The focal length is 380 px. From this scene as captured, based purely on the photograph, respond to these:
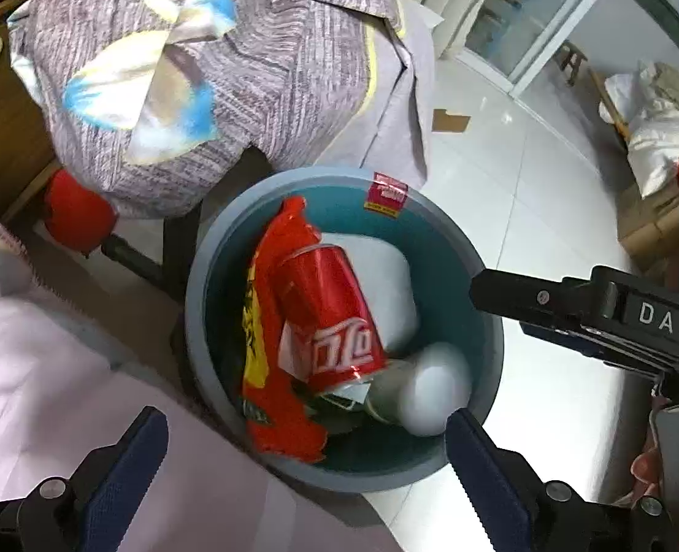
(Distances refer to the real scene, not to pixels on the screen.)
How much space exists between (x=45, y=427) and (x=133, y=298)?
563 mm

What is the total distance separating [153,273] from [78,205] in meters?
0.184

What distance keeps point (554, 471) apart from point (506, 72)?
146.7 cm

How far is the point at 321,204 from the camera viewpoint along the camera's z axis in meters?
0.297

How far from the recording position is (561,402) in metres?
0.804

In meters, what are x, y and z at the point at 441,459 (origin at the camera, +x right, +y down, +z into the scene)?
(0.069, 0.117, 0.218)

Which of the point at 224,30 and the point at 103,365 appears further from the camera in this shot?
the point at 224,30

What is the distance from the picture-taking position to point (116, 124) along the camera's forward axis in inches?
8.47

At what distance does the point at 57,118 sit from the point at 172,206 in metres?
0.130

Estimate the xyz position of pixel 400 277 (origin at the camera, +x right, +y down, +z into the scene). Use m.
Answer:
(0.049, 0.001, 0.305)

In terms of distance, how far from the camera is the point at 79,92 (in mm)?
204

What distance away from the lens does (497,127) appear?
1.183m

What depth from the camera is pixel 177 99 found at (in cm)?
20.4

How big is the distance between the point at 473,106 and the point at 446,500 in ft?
3.976

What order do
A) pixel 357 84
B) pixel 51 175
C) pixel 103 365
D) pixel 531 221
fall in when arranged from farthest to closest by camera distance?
pixel 531 221 > pixel 51 175 > pixel 357 84 > pixel 103 365

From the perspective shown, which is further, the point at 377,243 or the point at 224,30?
the point at 377,243

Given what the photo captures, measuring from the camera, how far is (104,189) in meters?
0.218

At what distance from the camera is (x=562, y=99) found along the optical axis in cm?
161.6

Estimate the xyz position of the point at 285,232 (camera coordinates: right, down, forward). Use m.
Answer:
(-0.036, -0.030, 0.255)

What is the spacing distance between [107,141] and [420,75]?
0.350 m

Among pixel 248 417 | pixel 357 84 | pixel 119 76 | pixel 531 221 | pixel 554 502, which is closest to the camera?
pixel 554 502

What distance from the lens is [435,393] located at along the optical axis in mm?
241

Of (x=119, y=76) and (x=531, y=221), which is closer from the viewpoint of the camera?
(x=119, y=76)
